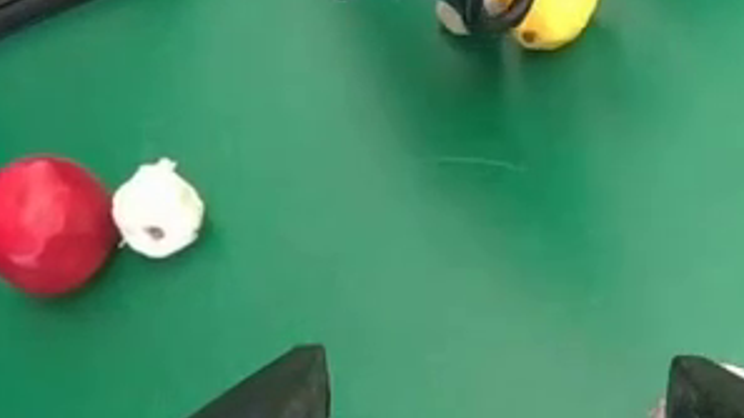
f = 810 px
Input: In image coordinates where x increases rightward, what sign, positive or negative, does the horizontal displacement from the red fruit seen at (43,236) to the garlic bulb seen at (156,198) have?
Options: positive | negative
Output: positive
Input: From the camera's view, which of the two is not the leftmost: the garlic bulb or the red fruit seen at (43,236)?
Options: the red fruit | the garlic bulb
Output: the garlic bulb
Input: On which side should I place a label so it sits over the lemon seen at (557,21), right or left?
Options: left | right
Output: right
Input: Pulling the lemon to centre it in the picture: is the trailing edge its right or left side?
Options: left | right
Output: right
